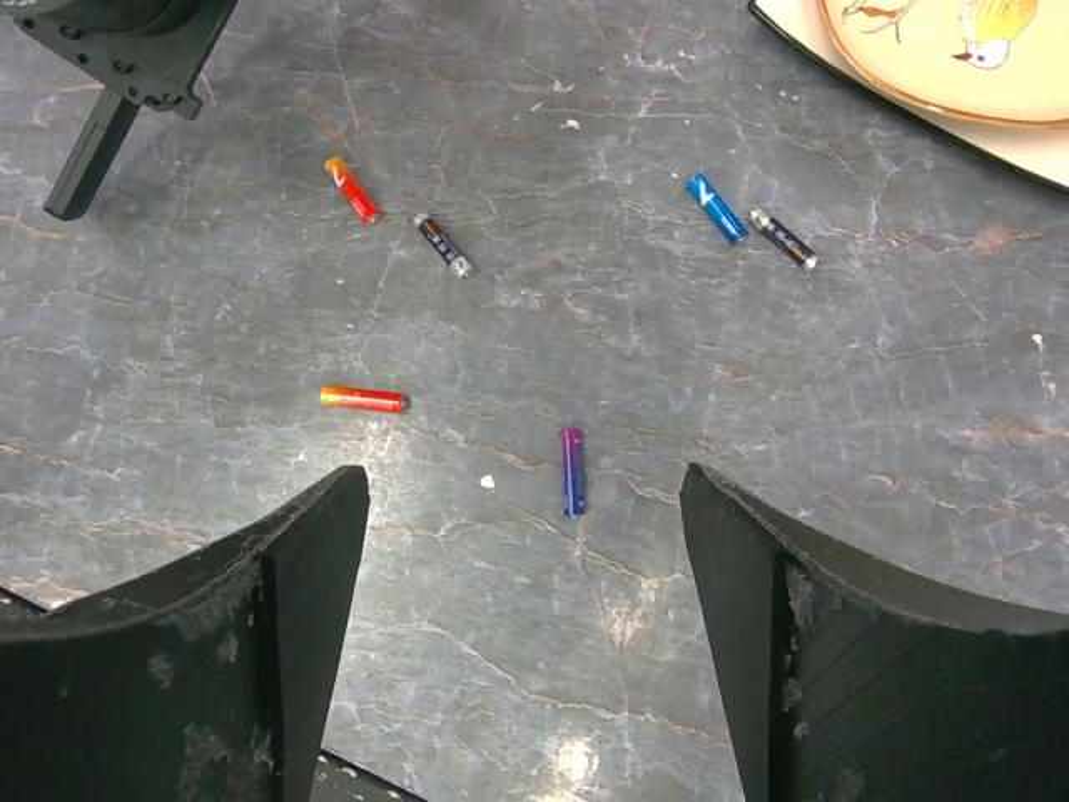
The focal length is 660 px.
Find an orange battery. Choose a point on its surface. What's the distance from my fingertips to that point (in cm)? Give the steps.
Where the fingertips would meet: pixel (521, 482), depth ≈ 14.9 cm
Orange battery: pixel (331, 396), depth ≈ 33.4 cm
Forward = object depth - fingertip depth = 33.4 - 14.9 = 18.5 cm
Right of the fingertips ≈ -10.0 cm
Down from the fingertips ≈ -2.1 cm
Distance = √(forward² + right² + down²) = √(18.5² + (-10.0)² + (-2.1)²) = 21.1 cm
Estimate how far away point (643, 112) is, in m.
0.361
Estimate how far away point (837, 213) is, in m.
0.344
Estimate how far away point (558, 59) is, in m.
0.370
